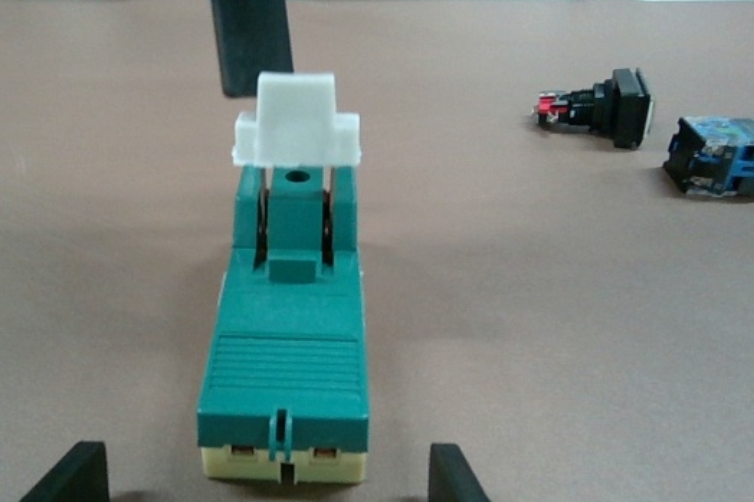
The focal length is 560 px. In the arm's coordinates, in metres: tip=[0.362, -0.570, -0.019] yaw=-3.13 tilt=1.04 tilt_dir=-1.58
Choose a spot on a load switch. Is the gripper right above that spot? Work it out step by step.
Load switch: at (281, 345)
Spot straight below the gripper: (268, 477)
Offset right in the image: about 0.003 m
Offset up in the image: about 0.016 m
Image right, in the arm's axes = (cos(yaw), sin(yaw)) = (cos(-3.13), sin(-3.13)) = (-1.000, -0.012)
Image up, in the arm's axes = (-sin(yaw), cos(yaw)) = (0.012, -1.000)
Move = offset right * image right + offset up * image up = 0.003 * (-1.000, -0.012) + 0.016 * (0.012, -1.000) = (-0.003, -0.016) m
New position = tip + move = (0.362, -0.570) + (-0.003, -0.016) = (0.359, -0.586) m
Length of the move = sqrt((-0.003)^2 + (-0.016)^2) = 0.016 m
Lined up (within 0.02 m)? 0.016 < 0.02, so yes
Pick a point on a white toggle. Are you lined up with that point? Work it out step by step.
White toggle: at (295, 124)
Spot straight below the gripper: (268, 477)
Offset right in the image: about 0.008 m
Offset up in the image: about 0.074 m
Image right, in the arm's axes = (cos(yaw), sin(yaw)) = (cos(-3.13), sin(-3.13)) = (-1.000, -0.012)
Image up, in the arm's axes = (-sin(yaw), cos(yaw)) = (0.012, -1.000)
Move = offset right * image right + offset up * image up = 0.008 * (-1.000, -0.012) + 0.074 * (0.012, -1.000) = (-0.007, -0.074) m
New position = tip + move = (0.362, -0.570) + (-0.007, -0.074) = (0.355, -0.644) m
Length of the move = sqrt((-0.007)^2 + (-0.074)^2) = 0.074 m
Lined up (within 0.02 m)? 0.074 >= 0.02, so no
